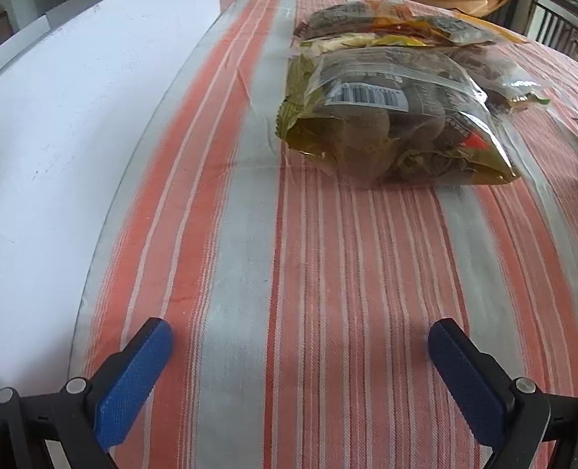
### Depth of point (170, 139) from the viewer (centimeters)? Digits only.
17.9

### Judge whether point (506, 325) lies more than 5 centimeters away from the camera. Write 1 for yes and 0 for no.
1

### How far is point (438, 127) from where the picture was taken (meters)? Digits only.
0.113

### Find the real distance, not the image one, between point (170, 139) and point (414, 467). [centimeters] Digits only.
21.6

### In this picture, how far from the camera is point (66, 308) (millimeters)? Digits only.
107

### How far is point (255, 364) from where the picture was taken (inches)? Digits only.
4.1

